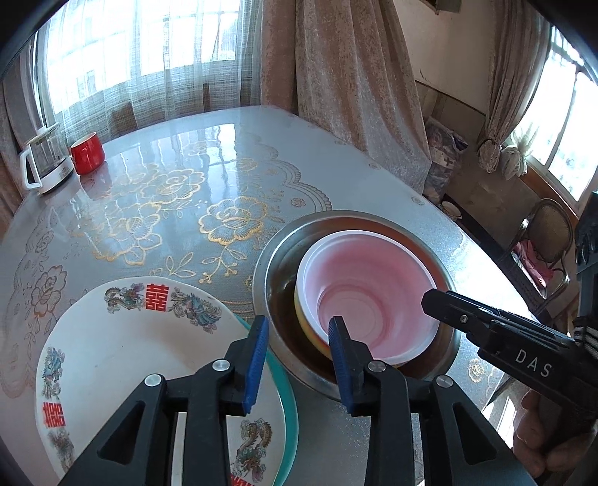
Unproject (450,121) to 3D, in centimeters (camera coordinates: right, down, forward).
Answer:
(136.3, -123.6, 140.1)

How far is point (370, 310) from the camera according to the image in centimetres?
20.6

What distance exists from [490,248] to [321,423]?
7.024ft

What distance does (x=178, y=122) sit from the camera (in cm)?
55.9

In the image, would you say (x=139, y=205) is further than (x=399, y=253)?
Yes

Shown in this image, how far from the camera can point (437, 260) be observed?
19.3 centimetres

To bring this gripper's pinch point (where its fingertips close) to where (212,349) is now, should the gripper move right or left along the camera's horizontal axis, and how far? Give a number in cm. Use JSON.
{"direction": "left", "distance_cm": 5.7}

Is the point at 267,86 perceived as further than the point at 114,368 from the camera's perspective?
Yes

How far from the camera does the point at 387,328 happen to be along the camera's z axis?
0.19m

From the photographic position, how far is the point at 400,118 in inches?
38.44

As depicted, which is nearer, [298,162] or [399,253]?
[399,253]

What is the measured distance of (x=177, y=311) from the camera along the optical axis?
152 mm

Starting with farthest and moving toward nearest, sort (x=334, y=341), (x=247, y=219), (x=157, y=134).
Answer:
(x=157, y=134) → (x=247, y=219) → (x=334, y=341)

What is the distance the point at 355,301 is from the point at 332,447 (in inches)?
5.29

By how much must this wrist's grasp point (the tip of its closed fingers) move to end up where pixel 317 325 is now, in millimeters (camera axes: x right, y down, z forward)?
(13, 5, 7)

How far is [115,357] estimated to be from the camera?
133mm

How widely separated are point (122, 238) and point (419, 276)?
0.35 meters

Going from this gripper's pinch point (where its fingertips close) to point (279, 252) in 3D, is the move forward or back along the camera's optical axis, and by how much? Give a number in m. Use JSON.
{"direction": "forward", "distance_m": 0.052}

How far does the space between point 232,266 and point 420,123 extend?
53.87 inches

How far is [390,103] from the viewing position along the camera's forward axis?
2.897 ft

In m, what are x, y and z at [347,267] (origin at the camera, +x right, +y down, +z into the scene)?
(0.046, 0.005, 0.206)

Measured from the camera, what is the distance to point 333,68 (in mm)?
657

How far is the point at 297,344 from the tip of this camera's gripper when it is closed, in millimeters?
20

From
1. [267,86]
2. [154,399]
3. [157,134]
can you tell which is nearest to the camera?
[154,399]

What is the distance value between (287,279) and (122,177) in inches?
16.60

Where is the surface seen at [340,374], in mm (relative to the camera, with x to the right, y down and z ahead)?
(18, 45, 82)

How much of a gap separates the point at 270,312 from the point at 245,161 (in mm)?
331
